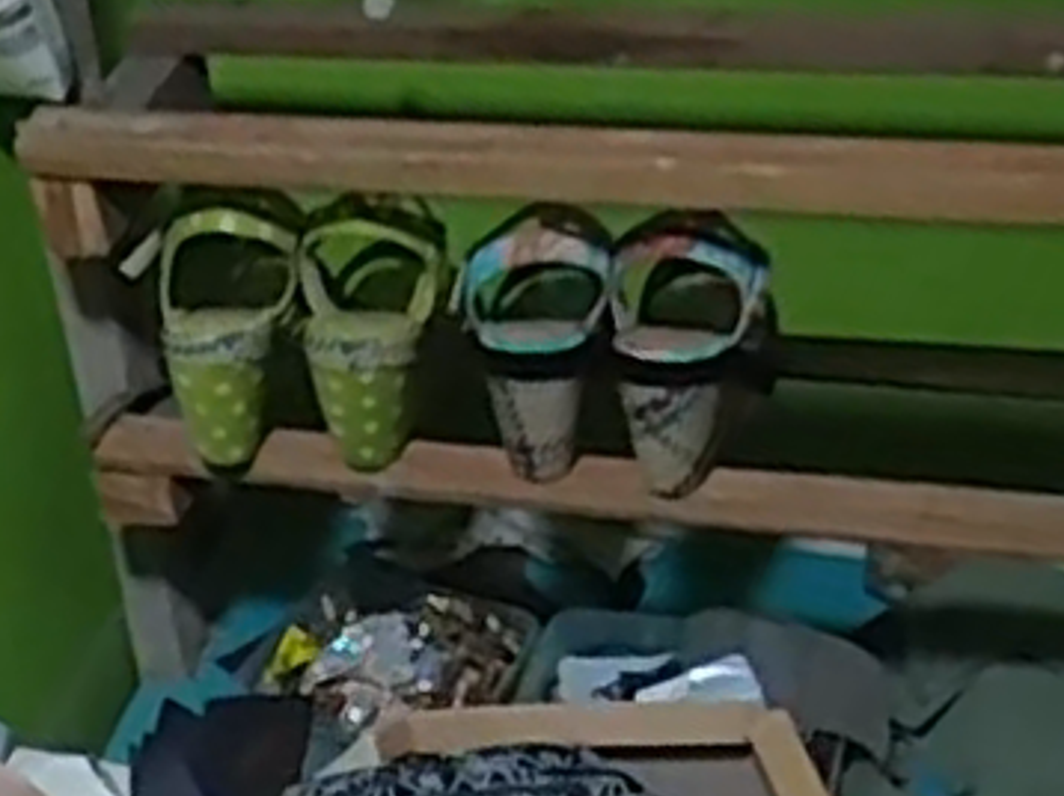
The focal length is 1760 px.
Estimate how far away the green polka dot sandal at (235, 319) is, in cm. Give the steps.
Endpoints: (227, 200), (227, 474)
Actual size ≈ 15.2 cm
Size in pixels = 474 − 200 = 274 px
Distance from the camera = focal length × actual size ÷ size in pixels = 1760 × 15.2 ÷ 274 = 97.6 cm
